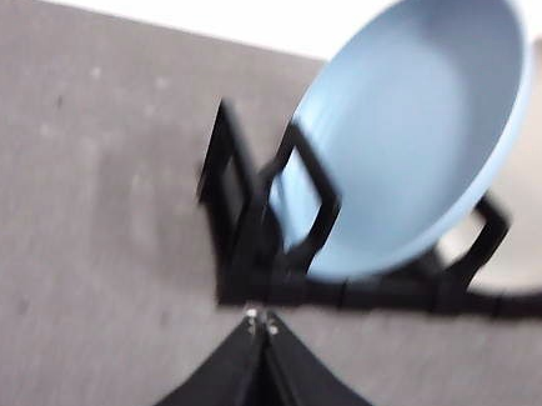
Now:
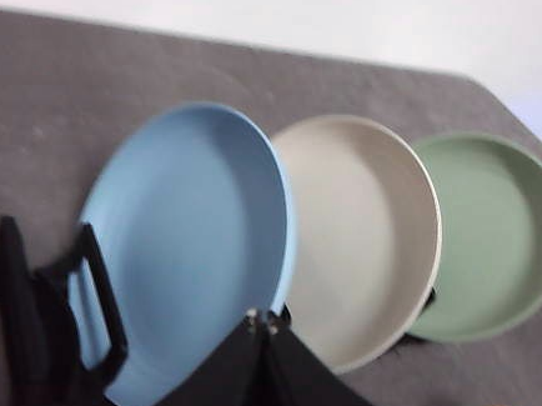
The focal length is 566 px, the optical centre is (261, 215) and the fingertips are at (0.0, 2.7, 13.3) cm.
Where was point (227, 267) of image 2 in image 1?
[436, 168]
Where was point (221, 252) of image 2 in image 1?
[429, 152]
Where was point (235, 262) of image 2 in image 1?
[446, 161]
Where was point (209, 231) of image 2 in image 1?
[419, 126]
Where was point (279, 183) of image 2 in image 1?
[519, 58]
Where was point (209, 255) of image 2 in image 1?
[414, 155]
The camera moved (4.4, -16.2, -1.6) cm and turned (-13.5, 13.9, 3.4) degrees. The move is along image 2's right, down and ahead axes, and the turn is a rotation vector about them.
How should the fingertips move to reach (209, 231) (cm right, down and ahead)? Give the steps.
In image 1: (419, 126)
Lens distortion: small
Corrected for the turn = (419, 126) rotated by (13.5, -13.9, -3.4) degrees = (273, -19)
Disparity in y = -19 − 231 = -250 px
Pixels from centre = -19 − 215 = -234 px
Depth = (focal length × move down − pixels from centre × move ahead) ÷ disparity = (566 × (-16.2) − (-234) × (-1.6)) ÷ (-250) = (-9169.2 − 374.4) ÷ (-250) = -9543.6 ÷ (-250) = 38.2 cm
Right of the camera = (x − centre x) × depth ÷ focal length = (209 − 261) × 38.2 ÷ 566 = -3.5 cm
Down from the camera = (y − centre y) × depth ÷ focal length = (231 − 215) × 38.2 ÷ 566 = 1.1 cm
Offset = (right, down, depth) − fingertips = (-3.5, 1.1, 38.2) − (0.0, 2.7, 13.3) = (-3.5, -1.6, 24.9) cm
Between the fingers? no
